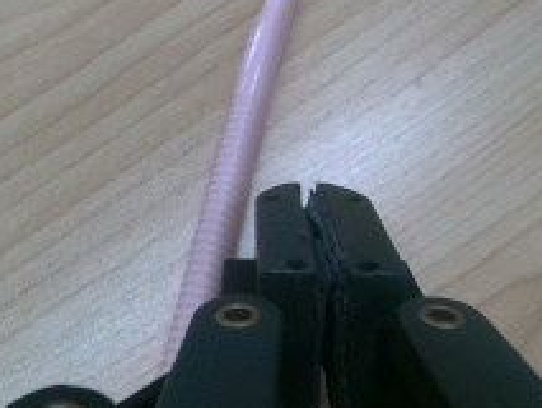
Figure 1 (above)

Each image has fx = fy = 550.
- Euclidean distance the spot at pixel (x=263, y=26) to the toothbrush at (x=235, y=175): 4.3 cm
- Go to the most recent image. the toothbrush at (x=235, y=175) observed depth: 12.5 cm
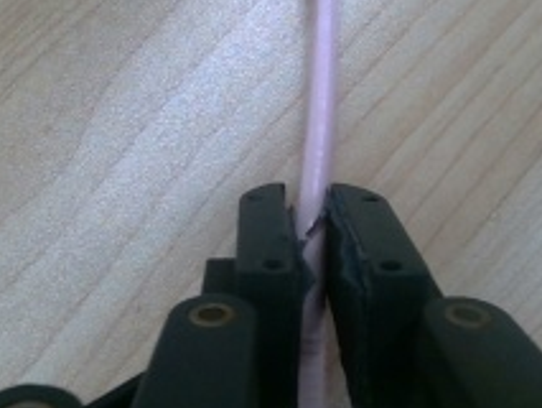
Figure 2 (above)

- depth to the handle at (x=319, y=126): 11.6 cm
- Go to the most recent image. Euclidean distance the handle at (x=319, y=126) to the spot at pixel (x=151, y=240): 4.2 cm
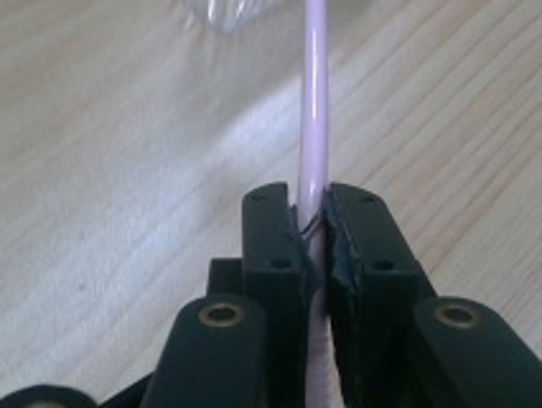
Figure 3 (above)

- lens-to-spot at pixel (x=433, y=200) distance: 19.6 cm
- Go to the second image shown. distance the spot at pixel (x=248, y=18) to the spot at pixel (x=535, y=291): 8.4 cm
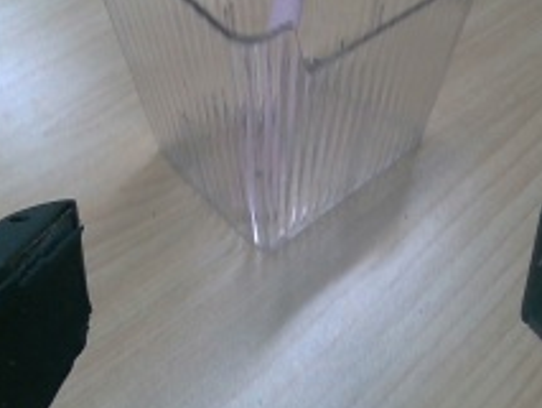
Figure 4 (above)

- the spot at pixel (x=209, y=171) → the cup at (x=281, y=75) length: 7.2 cm
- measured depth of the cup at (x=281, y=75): 15.2 cm
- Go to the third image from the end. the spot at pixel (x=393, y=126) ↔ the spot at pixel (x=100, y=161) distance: 6.1 cm
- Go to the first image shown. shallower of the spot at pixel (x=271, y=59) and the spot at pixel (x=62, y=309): the spot at pixel (x=62, y=309)
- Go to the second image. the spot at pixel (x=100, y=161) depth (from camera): 11.3 cm
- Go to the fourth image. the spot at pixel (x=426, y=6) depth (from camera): 18.0 cm
